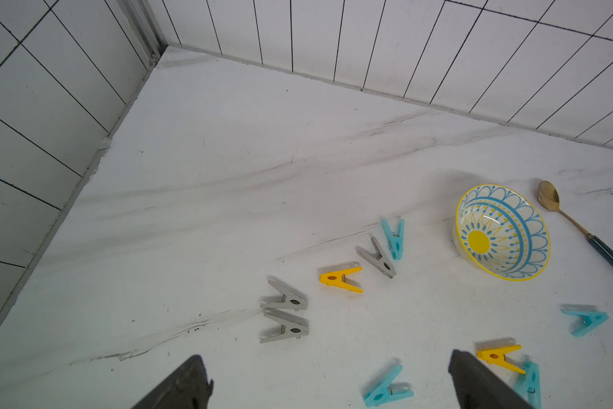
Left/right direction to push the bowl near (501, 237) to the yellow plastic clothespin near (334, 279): left.
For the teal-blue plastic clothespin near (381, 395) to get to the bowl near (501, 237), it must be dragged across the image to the right.
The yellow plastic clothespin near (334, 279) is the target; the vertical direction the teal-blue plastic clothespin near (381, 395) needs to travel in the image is up.
